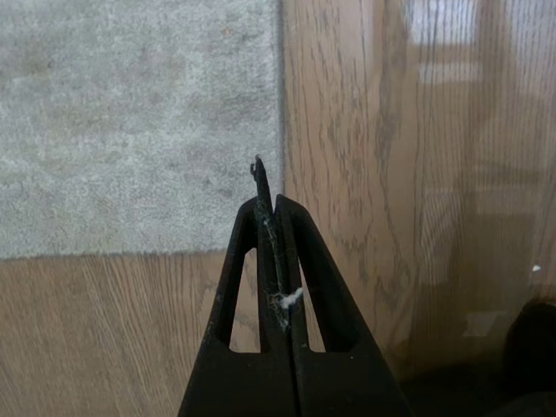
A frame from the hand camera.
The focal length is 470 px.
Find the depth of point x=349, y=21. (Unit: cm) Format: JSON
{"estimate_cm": 43.2}

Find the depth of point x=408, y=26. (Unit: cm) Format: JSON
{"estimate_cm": 43.7}

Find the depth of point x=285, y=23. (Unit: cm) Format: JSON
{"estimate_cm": 42.9}

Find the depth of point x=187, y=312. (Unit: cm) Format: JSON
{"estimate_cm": 52.9}

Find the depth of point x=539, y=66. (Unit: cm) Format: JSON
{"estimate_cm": 45.7}

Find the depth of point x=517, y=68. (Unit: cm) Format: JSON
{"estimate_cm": 45.7}

